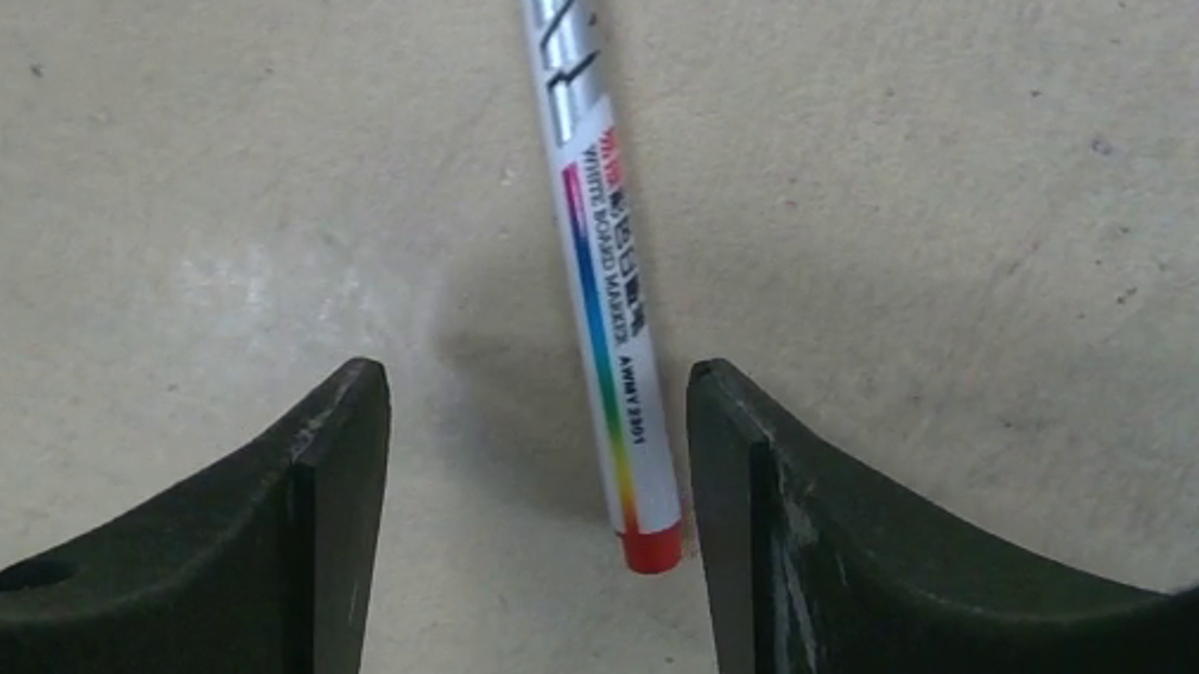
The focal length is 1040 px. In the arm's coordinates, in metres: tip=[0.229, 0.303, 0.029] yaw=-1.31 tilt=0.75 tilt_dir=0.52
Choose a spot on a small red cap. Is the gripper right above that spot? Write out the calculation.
Small red cap: at (651, 549)
Spot straight below the gripper: (561, 426)
Gap right in the image ≈ 0.015 m
Gap up in the image ≈ -0.018 m
Image right, in the arm's axes = (cos(yaw), sin(yaw)) = (cos(-1.31), sin(-1.31)) = (0.258, -0.966)
Image up, in the arm's axes = (-sin(yaw), cos(yaw)) = (0.966, 0.258)
Move = gap right * image right + gap up * image up = 0.015 * (0.258, -0.966) + (-0.018) * (0.966, 0.258) = (-0.014, -0.019) m
Target = tip + move = (0.229, 0.303) + (-0.014, -0.019) = (0.215, 0.284) m
Length of the move = sqrt((-0.014)^2 + (-0.019)^2) = 0.024 m
Lined up (within 0.02 m)? 0.024 >= 0.02, so no
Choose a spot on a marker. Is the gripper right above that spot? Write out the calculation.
Marker: at (630, 478)
Spot straight below the gripper: (561, 426)
Gap right in the image ≈ 0.012 m
Gap up in the image ≈ -0.007 m
Image right, in the arm's axes = (cos(yaw), sin(yaw)) = (cos(-1.31), sin(-1.31)) = (0.258, -0.966)
Image up, in the arm's axes = (-sin(yaw), cos(yaw)) = (0.966, 0.258)
Move = gap right * image right + gap up * image up = 0.012 * (0.258, -0.966) + (-0.007) * (0.966, 0.258) = (-0.004, -0.013) m
Target = tip + move = (0.229, 0.303) + (-0.004, -0.013) = (0.225, 0.290) m
Length of the move = sqrt((-0.004)^2 + (-0.013)^2) = 0.014 m
Lined up (within 0.02 m)? 0.014 < 0.02, so yes
